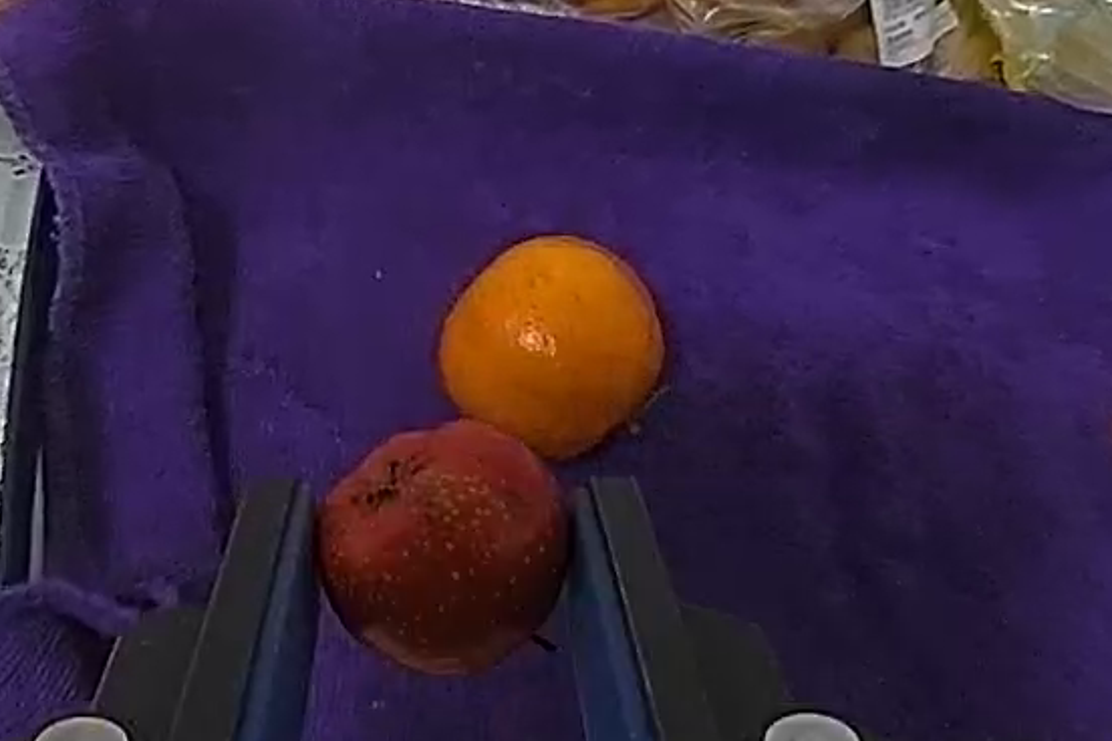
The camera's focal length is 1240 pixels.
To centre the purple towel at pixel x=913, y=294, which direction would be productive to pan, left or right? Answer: Right.
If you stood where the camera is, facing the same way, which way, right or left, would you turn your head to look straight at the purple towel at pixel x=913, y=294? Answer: Right.
